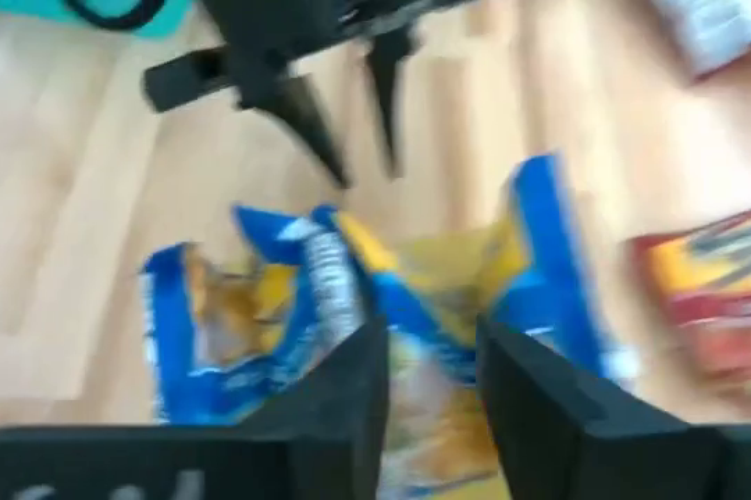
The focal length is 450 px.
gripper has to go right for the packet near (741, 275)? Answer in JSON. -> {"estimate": true}
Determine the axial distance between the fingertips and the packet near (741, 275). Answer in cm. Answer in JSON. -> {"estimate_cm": 16.9}
